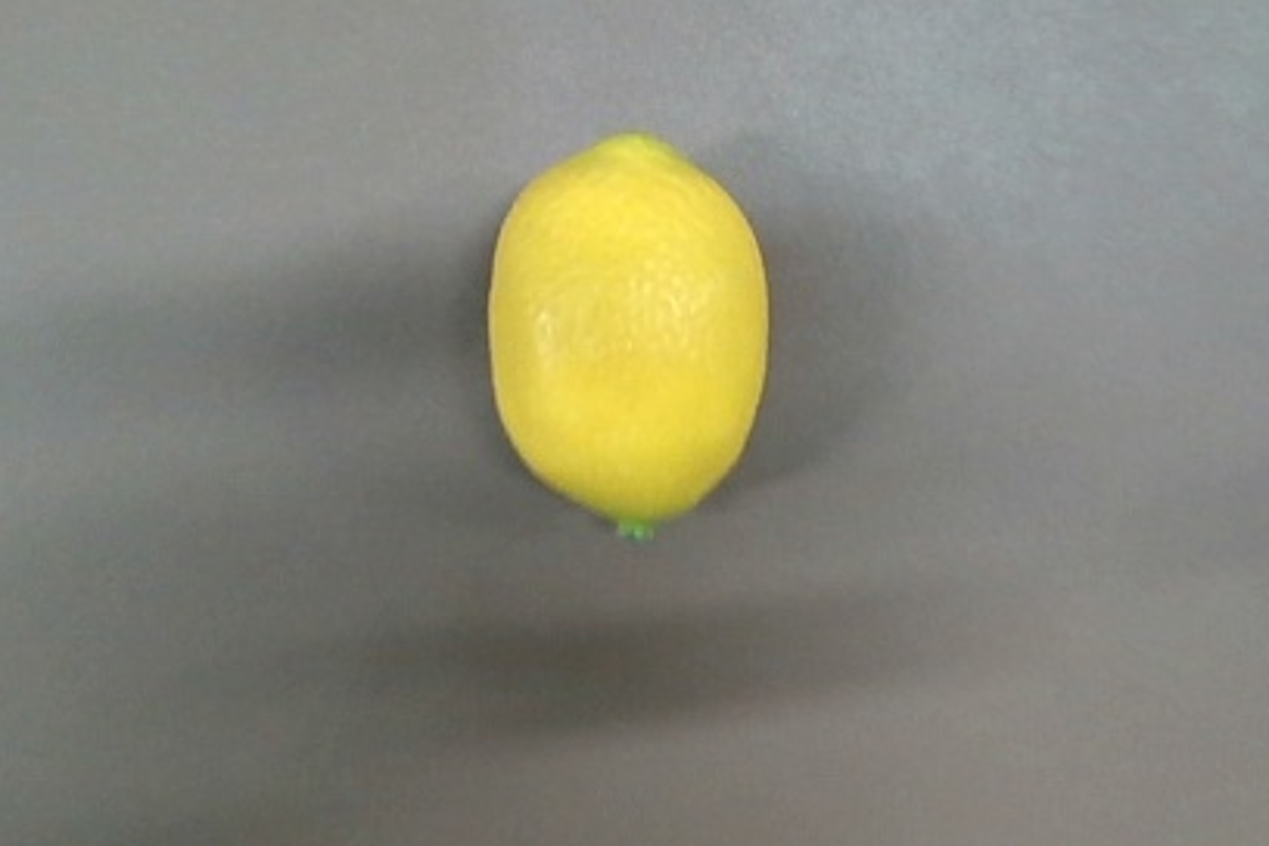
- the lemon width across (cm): 6
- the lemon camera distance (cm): 25
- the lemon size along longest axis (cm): 9
